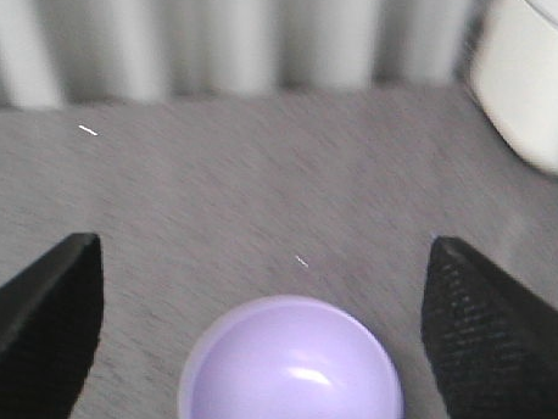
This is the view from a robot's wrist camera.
- To center the gripper on the bowl, go left or right? Tell me briefly.
- To grasp the bowl, the jaws have to slide right.
- Would the gripper still be short of the bowl after advancing 12 in in the direction it points?
- No
- In the camera's picture, would you move the gripper up or down to point at the bowl? Tell me briefly.
- Seen from the hand camera, aiming at the bowl calls for a shift down.
